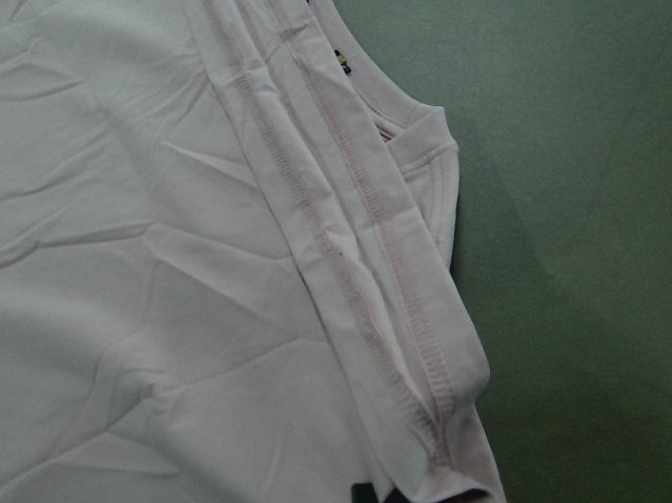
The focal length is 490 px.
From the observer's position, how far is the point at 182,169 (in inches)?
10.09

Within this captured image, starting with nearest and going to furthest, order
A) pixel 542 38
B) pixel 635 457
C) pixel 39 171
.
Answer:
pixel 635 457 → pixel 542 38 → pixel 39 171

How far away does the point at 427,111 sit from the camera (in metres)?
0.232

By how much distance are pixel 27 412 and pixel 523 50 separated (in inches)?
11.61

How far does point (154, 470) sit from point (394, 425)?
11.6cm

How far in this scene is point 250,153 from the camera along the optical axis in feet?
0.797

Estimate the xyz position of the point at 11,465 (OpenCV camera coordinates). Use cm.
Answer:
(-15.2, 10.1, 22.7)

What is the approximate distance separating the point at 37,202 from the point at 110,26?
11.8 centimetres

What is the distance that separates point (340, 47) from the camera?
25.4cm

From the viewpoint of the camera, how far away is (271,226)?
0.765 feet

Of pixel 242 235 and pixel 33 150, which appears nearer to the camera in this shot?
pixel 242 235

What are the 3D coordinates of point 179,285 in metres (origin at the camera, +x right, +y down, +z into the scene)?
(-0.076, 0.016, 0.237)

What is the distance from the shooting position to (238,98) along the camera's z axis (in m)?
0.256

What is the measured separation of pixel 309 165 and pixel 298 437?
12.1 centimetres

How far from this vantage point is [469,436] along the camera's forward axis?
6.56 inches

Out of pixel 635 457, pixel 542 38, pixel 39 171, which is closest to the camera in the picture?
pixel 635 457

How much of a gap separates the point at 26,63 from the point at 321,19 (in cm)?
20.0

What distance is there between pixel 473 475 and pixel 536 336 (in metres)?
0.064

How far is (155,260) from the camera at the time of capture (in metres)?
0.244

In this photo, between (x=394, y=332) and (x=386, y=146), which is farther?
(x=386, y=146)

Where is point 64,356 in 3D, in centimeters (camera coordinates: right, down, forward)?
(-13.3, 5.2, 23.9)

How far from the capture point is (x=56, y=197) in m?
0.276

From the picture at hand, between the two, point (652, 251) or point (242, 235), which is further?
point (242, 235)
